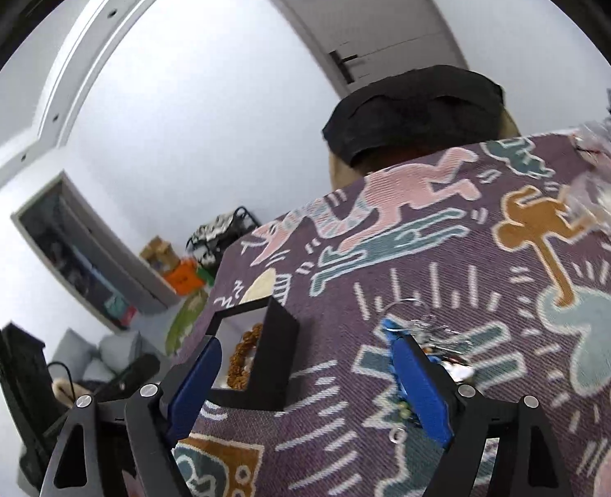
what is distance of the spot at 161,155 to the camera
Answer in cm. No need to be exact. 175
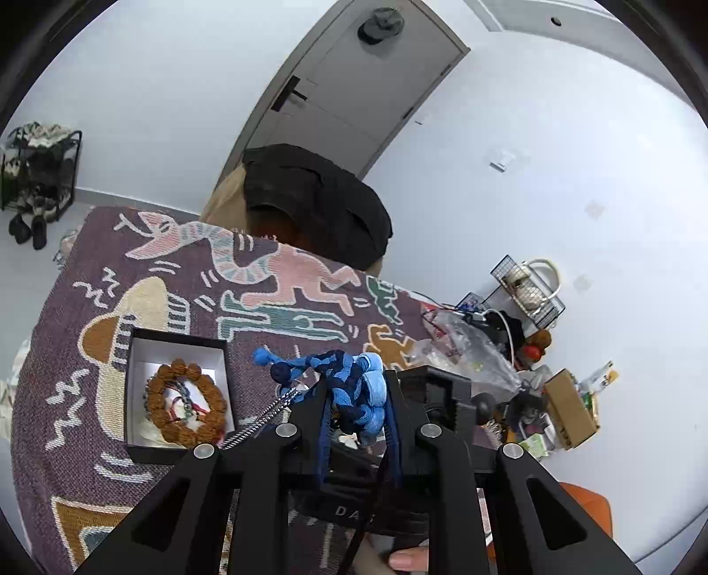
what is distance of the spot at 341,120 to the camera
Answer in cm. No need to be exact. 139
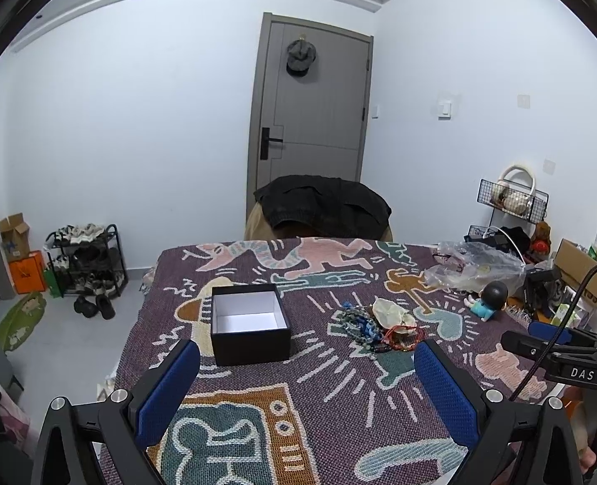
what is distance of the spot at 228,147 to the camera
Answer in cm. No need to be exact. 167
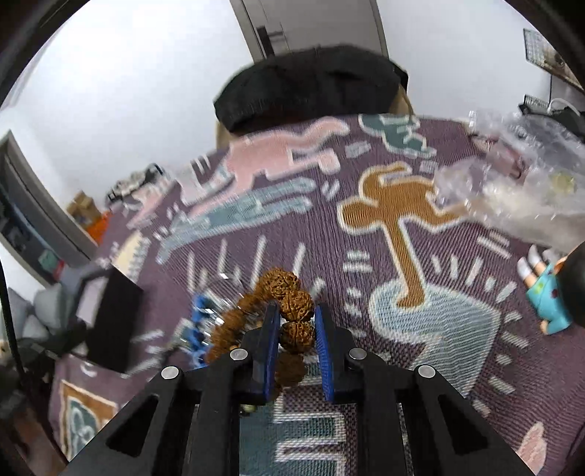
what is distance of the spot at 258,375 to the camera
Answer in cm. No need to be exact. 7
